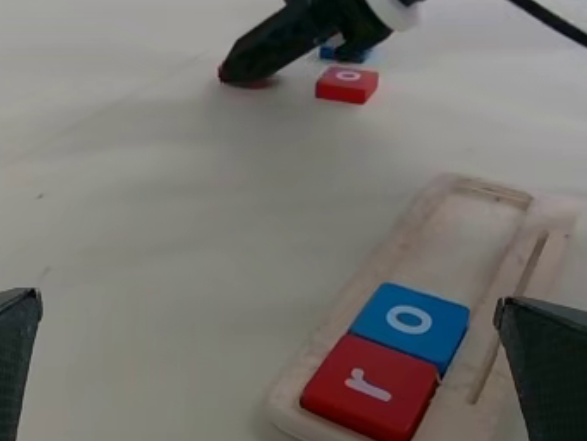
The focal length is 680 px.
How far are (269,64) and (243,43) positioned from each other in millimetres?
19

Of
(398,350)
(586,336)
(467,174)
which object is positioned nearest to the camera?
(586,336)

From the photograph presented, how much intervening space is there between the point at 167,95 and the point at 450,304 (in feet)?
0.752

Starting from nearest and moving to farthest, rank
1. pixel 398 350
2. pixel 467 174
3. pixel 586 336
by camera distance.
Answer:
1. pixel 586 336
2. pixel 398 350
3. pixel 467 174

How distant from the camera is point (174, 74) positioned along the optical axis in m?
0.414

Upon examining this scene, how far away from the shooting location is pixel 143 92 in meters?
0.390

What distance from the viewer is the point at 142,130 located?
1.136 ft

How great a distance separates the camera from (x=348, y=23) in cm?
36.7

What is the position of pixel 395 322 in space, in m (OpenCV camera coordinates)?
(0.030, 0.031, 0.207)

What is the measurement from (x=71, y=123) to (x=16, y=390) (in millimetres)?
290

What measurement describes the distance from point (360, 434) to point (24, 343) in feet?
0.353

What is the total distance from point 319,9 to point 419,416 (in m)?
0.249

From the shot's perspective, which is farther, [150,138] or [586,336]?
[150,138]

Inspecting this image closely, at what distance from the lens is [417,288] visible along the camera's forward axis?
23.6 cm

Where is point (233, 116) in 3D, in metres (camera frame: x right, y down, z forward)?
(-0.032, -0.055, 0.362)

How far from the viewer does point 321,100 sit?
0.380 metres

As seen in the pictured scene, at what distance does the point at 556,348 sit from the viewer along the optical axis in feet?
0.294

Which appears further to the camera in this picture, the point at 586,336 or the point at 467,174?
the point at 467,174

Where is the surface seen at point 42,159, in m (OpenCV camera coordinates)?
(-0.120, -0.029, 0.317)

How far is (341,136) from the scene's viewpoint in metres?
0.341

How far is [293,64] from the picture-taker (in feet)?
1.412

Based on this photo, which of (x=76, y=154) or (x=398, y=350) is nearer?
(x=398, y=350)

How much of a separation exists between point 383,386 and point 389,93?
0.237 metres
